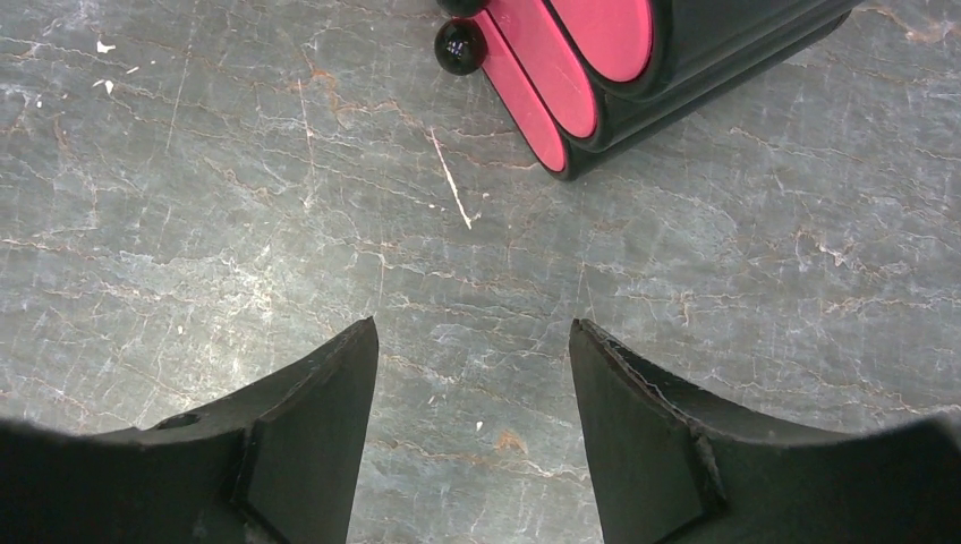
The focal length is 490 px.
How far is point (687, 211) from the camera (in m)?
0.316
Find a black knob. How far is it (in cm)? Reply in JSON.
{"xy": [458, 42], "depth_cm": 27.1}
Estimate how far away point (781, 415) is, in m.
0.311
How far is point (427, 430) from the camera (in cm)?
29.9
